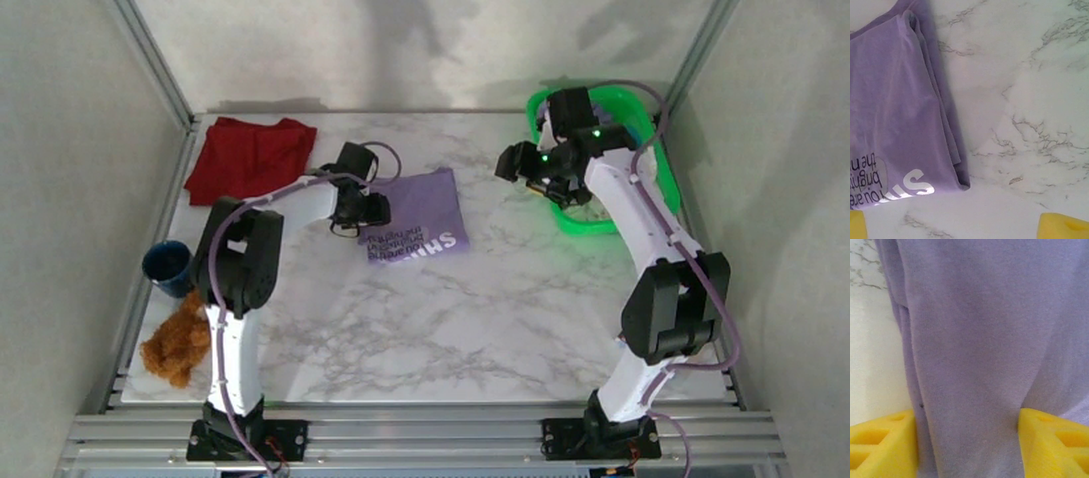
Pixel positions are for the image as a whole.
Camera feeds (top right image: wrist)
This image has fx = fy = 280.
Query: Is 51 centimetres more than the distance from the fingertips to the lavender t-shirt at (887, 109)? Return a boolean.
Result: True
